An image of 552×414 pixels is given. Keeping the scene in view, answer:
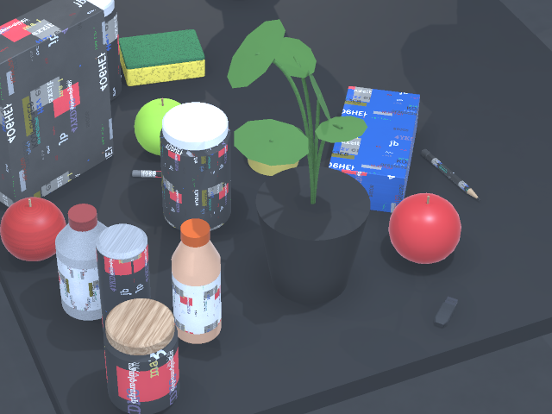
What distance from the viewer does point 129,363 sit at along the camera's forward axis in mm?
1387

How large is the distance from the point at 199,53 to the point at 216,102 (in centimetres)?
7.5

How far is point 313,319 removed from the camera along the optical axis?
155.1 centimetres

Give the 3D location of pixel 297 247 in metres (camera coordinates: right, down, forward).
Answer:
(0.023, 0.043, 1.496)

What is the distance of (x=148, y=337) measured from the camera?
138.3 centimetres

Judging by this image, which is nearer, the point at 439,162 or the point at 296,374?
the point at 296,374

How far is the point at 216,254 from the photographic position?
1469mm

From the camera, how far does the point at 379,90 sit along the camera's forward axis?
5.843 ft

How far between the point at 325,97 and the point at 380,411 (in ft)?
2.386

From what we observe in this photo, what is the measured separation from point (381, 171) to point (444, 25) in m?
0.416

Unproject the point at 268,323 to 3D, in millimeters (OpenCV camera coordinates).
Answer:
(-8, 126, 1546)

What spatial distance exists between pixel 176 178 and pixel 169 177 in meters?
0.011

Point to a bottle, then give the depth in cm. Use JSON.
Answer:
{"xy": [197, 284], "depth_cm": 146.3}

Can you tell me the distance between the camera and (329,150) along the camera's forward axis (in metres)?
1.778

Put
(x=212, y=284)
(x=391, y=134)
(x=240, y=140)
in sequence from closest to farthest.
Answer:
(x=240, y=140)
(x=212, y=284)
(x=391, y=134)

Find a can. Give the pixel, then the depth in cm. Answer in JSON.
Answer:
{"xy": [122, 266], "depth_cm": 143.5}

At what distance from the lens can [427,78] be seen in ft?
6.235

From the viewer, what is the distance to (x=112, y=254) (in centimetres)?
142.9

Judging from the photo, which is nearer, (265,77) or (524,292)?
(524,292)
